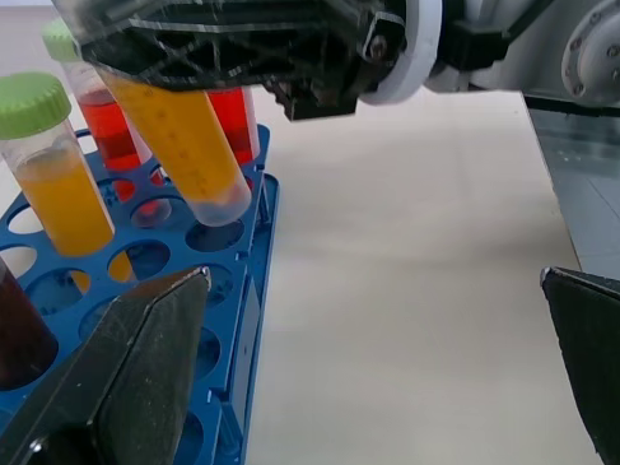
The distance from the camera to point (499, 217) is 0.299 m.
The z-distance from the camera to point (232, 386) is 0.178 m.
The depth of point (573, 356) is 0.088 m.
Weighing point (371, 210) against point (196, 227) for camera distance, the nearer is point (196, 227).
